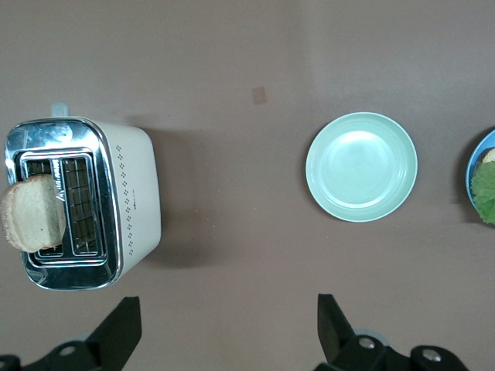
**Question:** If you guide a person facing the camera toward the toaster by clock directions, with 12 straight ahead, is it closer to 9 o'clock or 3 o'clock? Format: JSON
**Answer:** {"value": "3 o'clock"}

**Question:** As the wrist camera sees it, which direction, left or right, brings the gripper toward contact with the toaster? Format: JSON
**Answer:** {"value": "left"}

